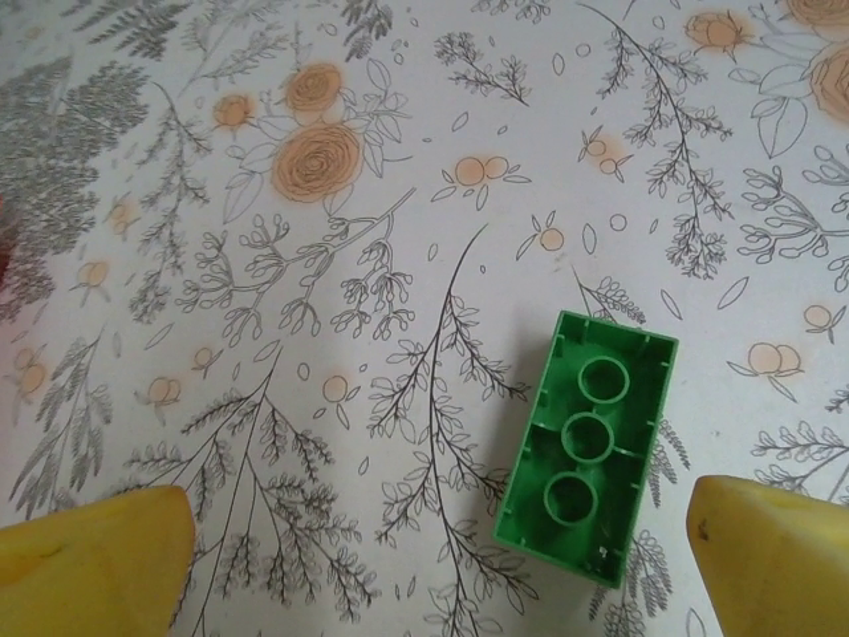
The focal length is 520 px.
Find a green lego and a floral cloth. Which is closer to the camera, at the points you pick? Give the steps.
Green lego: at (571, 504), depth ≈ 13.2 cm
Floral cloth: at (305, 226), depth ≈ 20.2 cm
Compare the depths: 13.2 < 20.2
Closer: green lego
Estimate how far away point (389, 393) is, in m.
0.171
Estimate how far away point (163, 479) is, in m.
0.177
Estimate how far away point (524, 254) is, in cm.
17.8
